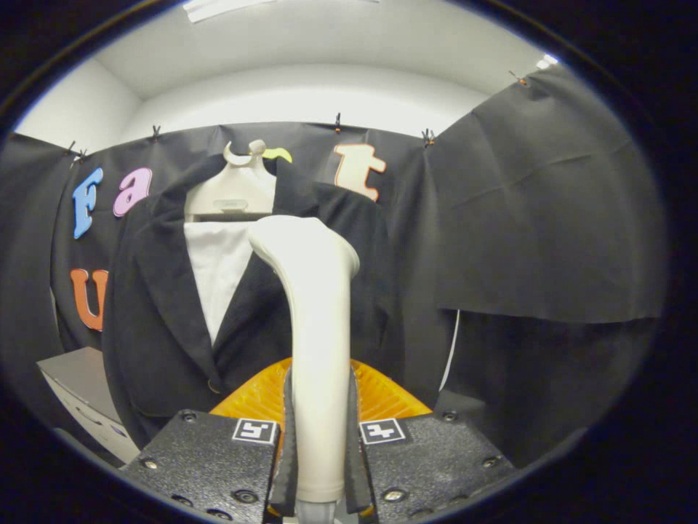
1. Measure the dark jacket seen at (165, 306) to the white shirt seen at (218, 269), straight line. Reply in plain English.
The actual distance between the dark jacket seen at (165, 306) and the white shirt seen at (218, 269) is close to 0.081 meters.
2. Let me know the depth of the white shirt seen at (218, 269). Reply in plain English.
The distance between the lens and the white shirt seen at (218, 269) is 0.229 meters.
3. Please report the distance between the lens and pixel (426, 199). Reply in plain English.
Along the camera's viewing axis, pixel (426, 199) is 0.835 meters out.
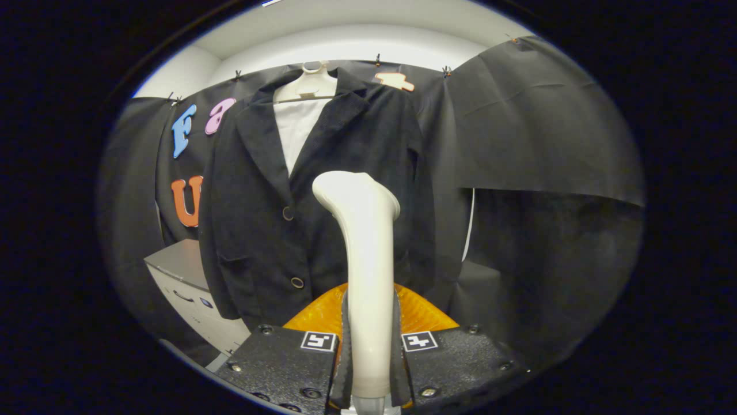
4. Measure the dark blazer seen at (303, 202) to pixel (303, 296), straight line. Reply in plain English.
The actual distance between the dark blazer seen at (303, 202) and pixel (303, 296) is close to 0.169 meters.
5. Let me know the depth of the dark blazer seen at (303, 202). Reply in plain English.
The distance between the lens and the dark blazer seen at (303, 202) is 0.257 meters.
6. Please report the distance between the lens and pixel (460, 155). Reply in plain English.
Along the camera's viewing axis, pixel (460, 155) is 0.717 meters out.
